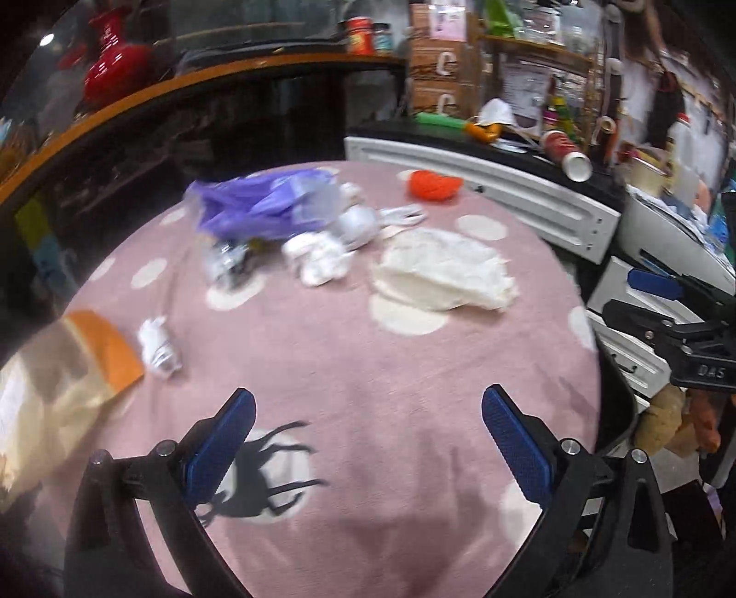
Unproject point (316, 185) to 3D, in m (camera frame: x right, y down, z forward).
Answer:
(-0.053, -0.124, 0.261)

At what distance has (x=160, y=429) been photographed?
0.543 ft

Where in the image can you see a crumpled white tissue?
(318, 260)

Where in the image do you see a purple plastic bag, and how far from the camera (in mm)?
(258, 207), 240 mm

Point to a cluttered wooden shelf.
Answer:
(182, 80)

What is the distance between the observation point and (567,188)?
473mm

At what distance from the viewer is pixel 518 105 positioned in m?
0.559

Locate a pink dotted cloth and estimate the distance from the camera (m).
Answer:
(368,359), 0.214 m

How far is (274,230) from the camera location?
0.847 ft

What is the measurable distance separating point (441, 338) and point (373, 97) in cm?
126.4

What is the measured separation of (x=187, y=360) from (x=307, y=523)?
172 mm

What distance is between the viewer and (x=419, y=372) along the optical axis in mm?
204

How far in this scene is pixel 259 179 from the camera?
11.60 inches

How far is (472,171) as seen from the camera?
599mm

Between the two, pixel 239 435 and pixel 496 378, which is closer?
pixel 239 435

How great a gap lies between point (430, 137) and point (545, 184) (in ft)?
1.017

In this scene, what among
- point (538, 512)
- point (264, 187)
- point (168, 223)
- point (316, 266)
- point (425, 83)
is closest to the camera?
point (538, 512)

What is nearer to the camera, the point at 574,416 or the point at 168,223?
the point at 574,416

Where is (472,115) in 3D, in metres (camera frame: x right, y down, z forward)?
(0.329, -0.619, 0.705)

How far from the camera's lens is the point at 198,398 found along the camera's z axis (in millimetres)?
189

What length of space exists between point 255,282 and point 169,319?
0.108 m

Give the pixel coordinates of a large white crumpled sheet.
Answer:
(442, 272)

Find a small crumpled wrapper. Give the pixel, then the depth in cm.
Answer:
(159, 347), 18.3 cm
